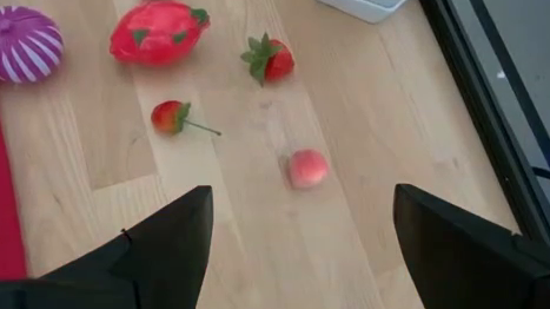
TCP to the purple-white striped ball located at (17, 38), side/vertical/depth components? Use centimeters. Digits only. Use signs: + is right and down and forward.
-17.6, -2.8, +16.1
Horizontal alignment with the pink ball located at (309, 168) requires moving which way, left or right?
right
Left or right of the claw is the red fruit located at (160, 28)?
left
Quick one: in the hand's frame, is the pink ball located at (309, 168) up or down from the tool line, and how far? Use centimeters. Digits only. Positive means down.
+7.2
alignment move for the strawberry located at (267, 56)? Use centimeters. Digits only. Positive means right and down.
-0.9, -0.7
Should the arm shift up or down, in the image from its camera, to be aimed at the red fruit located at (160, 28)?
up
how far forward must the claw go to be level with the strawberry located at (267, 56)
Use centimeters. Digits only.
21.6
